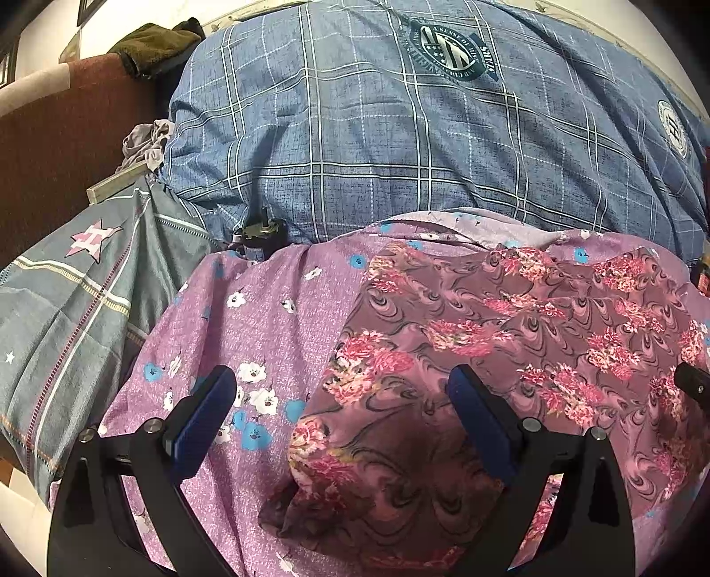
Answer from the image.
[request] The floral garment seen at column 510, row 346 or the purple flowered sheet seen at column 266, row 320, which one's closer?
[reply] the floral garment
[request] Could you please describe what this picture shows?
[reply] A wide-angle view shows several patterned fabrics spread out and draped over furniture, with dark gripper fingers visible along the bottom edge.
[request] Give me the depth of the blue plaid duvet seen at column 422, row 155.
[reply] about 30.7 centimeters
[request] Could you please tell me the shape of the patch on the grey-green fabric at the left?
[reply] It is shaped like a five-pointed star.
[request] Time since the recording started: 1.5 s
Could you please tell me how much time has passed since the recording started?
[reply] 1.5 seconds
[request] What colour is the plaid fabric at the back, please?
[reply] The plaid fabric is blue.
